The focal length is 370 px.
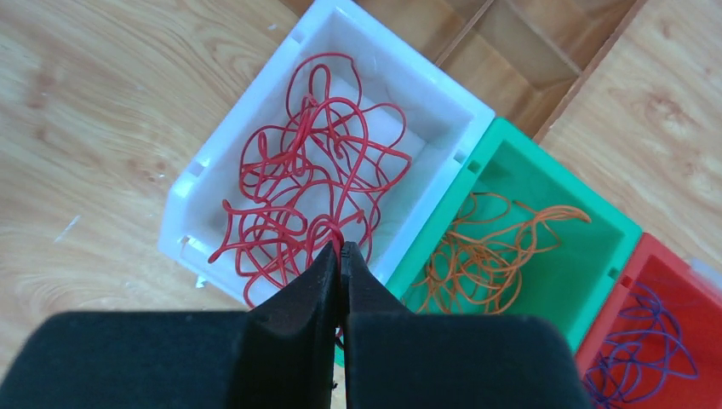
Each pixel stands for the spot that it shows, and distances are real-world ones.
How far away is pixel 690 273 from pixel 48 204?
0.424 m

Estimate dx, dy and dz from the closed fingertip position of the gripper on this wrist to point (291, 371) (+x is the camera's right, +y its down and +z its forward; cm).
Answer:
(-0.3, 0.4, -9.8)

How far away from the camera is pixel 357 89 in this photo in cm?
26.8

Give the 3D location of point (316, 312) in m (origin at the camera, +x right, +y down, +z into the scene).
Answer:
(-0.009, 0.023, 0.078)

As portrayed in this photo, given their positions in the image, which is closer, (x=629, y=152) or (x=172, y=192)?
(x=172, y=192)

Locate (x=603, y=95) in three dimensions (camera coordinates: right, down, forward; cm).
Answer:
(21.5, -9.3, 31.7)

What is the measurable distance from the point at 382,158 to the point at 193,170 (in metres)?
0.136

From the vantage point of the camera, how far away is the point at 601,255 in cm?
23.1

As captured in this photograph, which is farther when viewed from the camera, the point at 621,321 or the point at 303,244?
the point at 621,321

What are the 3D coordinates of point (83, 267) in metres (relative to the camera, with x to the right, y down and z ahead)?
(-0.186, 0.044, 0.246)

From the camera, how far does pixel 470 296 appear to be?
0.280m

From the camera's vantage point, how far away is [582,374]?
217mm

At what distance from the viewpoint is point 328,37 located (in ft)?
0.699

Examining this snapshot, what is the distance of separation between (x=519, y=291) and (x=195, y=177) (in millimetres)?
231

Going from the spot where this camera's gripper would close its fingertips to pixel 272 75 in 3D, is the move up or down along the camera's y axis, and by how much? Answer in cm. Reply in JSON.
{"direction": "up", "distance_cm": 8.7}

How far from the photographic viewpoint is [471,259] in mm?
281

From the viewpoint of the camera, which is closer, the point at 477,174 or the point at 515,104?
the point at 477,174

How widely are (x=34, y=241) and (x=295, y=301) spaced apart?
25.6 cm

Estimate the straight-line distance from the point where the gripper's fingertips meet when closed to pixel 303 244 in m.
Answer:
0.086

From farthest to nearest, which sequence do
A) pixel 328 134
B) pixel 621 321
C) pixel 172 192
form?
1. pixel 621 321
2. pixel 328 134
3. pixel 172 192

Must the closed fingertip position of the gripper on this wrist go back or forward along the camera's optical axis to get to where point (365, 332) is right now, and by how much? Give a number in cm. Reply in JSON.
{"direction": "back", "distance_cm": 11.7}

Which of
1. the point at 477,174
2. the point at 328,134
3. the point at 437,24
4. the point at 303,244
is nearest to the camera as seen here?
the point at 477,174

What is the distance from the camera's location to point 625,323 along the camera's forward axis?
0.308m

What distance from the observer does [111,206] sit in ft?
0.821

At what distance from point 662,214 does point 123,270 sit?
441 millimetres

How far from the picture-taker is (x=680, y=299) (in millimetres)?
257

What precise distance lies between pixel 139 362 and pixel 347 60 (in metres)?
0.228
